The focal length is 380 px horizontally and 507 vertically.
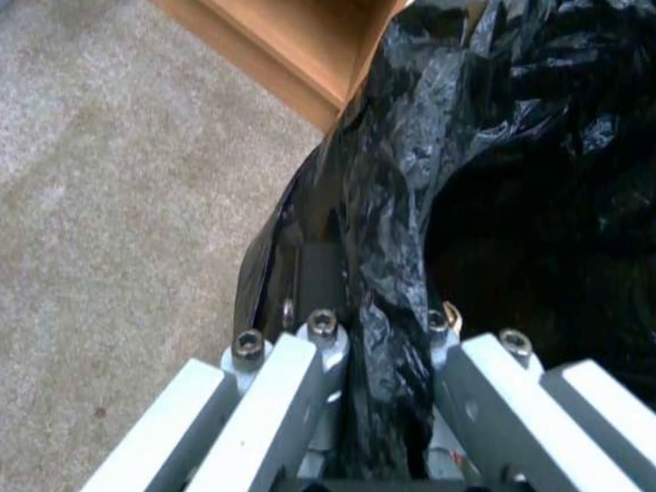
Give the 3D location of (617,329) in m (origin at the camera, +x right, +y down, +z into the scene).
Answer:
(0.155, 0.033, 0.205)

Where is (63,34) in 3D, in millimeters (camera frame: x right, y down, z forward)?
(-348, -209, 475)

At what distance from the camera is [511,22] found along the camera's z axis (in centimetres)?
12.3

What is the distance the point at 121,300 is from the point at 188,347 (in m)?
0.078

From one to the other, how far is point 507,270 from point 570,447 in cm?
18.0

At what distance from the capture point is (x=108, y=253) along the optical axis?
40.0 centimetres

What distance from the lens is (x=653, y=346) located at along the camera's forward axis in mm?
195

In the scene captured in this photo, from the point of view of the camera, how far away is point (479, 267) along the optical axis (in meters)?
0.229

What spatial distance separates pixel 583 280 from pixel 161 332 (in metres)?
0.372

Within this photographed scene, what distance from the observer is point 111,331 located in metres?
0.370

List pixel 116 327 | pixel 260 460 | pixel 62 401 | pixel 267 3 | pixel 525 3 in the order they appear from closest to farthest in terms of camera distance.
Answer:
pixel 260 460 → pixel 525 3 → pixel 62 401 → pixel 116 327 → pixel 267 3

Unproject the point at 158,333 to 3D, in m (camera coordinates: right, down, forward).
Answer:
(-0.179, 0.069, 0.392)

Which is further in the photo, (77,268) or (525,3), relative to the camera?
(77,268)

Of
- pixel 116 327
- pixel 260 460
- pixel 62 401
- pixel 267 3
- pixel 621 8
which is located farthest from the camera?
pixel 267 3

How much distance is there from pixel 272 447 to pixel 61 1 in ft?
2.024

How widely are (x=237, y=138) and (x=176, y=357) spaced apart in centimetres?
26.8

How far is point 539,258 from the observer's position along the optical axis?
0.734ft

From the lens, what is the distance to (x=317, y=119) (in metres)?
0.649

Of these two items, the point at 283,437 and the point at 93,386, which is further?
the point at 93,386

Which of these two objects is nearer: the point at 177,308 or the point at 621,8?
the point at 621,8

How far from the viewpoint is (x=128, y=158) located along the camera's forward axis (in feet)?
1.494

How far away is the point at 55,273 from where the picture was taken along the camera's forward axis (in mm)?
366

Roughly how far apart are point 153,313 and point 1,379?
5.09 inches
